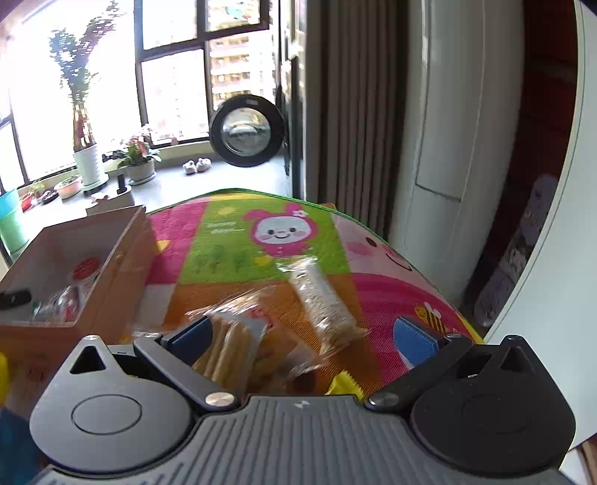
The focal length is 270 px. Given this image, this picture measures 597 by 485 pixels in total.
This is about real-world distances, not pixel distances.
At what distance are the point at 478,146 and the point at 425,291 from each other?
48.1 cm

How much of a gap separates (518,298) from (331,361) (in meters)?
0.605

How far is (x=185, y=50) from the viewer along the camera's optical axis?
187.4cm

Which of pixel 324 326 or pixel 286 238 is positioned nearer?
pixel 324 326

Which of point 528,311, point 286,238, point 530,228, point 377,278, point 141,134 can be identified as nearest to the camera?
point 377,278

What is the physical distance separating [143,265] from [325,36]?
747mm

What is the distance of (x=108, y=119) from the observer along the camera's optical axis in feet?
6.744

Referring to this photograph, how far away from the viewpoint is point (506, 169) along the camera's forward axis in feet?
1.984

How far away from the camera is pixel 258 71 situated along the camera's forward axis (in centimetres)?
212.7

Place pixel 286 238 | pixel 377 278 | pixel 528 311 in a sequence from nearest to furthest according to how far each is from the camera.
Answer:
pixel 377 278, pixel 286 238, pixel 528 311

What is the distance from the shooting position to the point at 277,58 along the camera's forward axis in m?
2.025

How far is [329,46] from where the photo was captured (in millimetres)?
624

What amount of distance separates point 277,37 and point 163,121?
1.327 meters

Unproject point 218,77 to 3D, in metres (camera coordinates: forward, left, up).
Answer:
(2.093, 0.753, 1.580)

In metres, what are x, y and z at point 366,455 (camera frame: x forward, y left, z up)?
(0.040, -0.012, -0.037)

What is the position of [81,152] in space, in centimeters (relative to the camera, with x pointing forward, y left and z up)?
(176.9, 193.7, 88.0)

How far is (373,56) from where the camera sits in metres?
0.641

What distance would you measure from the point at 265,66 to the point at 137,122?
1335mm

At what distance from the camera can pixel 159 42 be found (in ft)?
5.805

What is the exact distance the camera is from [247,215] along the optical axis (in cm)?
38.6

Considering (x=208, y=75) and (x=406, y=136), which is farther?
(x=208, y=75)

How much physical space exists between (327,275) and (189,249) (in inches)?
6.90
